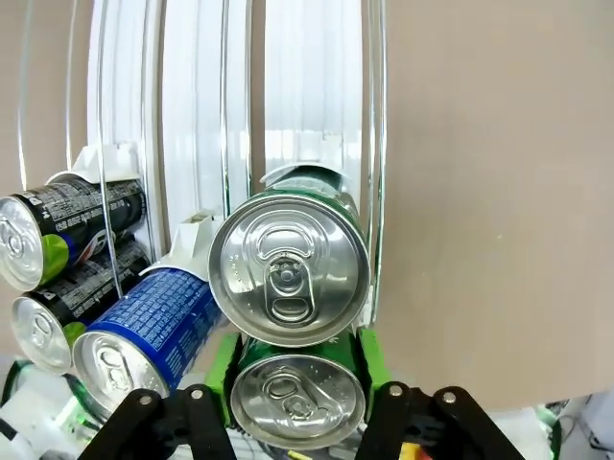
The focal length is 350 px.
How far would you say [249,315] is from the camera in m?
0.11

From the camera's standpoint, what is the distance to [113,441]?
0.08 meters

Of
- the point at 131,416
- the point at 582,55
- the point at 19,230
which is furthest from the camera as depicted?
the point at 582,55

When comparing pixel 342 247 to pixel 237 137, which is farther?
pixel 237 137

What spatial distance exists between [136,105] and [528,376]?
0.41m

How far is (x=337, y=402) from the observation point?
120 mm

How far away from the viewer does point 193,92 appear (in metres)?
0.22

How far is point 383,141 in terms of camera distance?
22.7 cm

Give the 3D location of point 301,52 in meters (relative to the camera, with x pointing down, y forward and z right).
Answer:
(-0.123, 0.208, -0.004)

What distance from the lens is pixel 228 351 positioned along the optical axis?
13.3 cm

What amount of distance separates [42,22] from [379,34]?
1.008ft

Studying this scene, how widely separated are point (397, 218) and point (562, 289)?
0.556 ft

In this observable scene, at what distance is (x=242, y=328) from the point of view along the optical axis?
0.11m

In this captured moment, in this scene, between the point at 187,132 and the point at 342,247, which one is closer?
the point at 342,247

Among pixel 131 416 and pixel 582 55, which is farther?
pixel 582 55

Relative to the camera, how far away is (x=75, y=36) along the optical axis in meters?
0.22

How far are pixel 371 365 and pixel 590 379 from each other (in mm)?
343

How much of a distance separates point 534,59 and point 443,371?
26.7cm

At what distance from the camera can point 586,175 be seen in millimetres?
217

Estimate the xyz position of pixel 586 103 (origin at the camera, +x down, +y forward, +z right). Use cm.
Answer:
(-10.9, 20.1, 22.4)

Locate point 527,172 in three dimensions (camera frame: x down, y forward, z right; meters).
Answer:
(-0.050, 0.223, 0.164)

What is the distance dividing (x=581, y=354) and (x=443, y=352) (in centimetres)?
16.5

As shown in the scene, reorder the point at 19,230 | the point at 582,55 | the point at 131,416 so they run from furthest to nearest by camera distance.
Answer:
1. the point at 582,55
2. the point at 19,230
3. the point at 131,416
